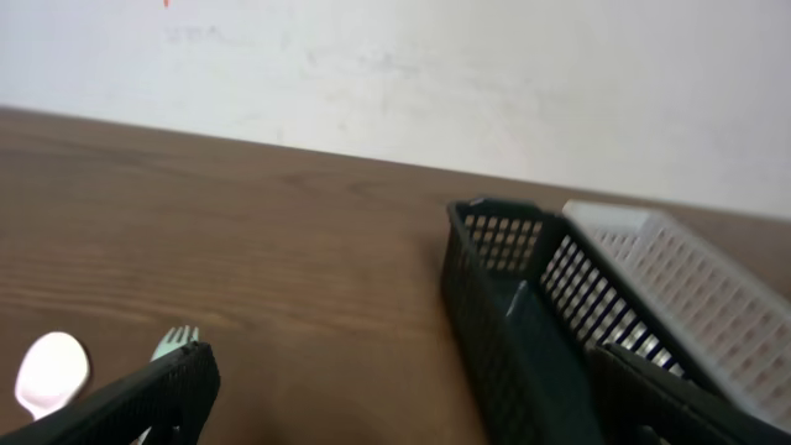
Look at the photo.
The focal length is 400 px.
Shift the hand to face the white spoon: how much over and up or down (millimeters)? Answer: Move the gripper 210 mm left and 115 mm down.
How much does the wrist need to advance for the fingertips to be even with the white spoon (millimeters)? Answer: 107 mm more.
